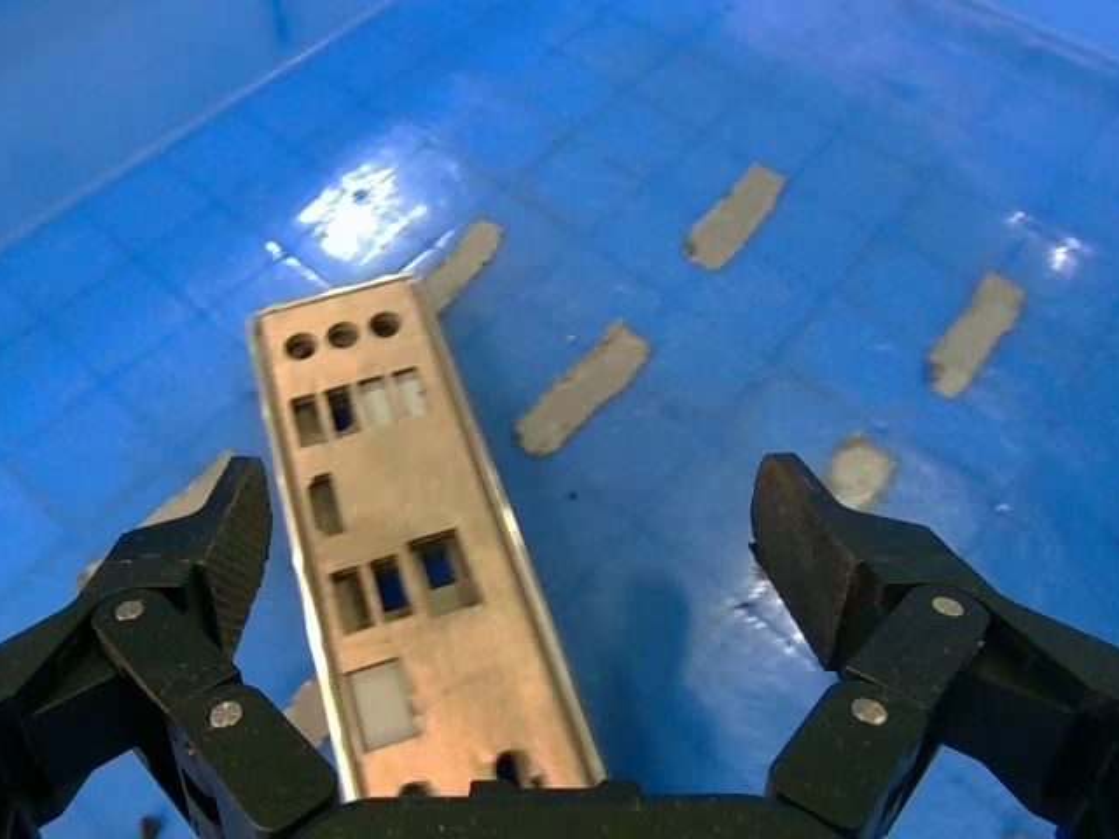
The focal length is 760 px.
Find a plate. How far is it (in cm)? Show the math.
Position in the image: (406, 526)
Endpoints: (297, 579), (516, 524)
Span in pixels = √((516 - 297)² + (579 - 524)²) = 226 px
True span ≈ 4.7 cm
Distance from the camera = focal length · true span / span in pixels = 760 · 4.7 / 226 = 15.8 cm
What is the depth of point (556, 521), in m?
0.181
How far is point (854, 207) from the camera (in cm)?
23.0
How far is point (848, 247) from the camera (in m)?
0.222
